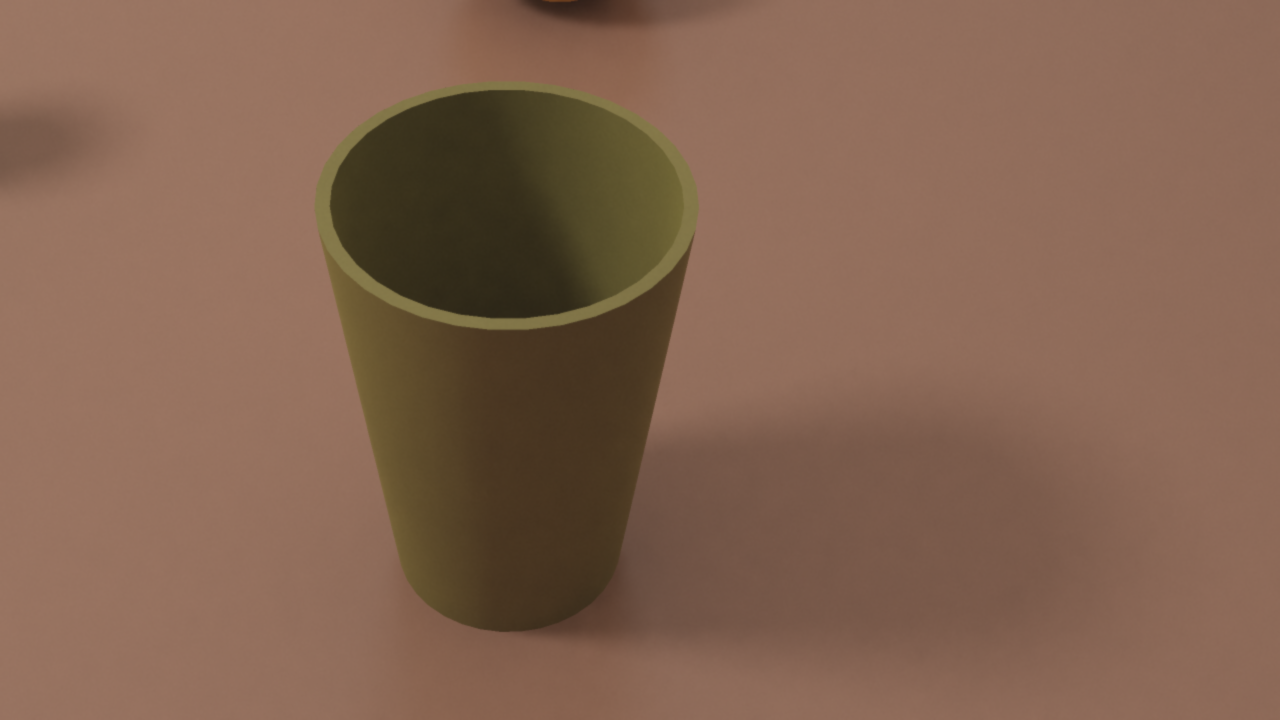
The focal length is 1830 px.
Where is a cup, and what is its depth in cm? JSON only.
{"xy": [507, 399], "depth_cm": 35.6}
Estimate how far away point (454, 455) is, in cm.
37.3
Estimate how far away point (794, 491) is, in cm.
46.0
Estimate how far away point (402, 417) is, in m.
0.372
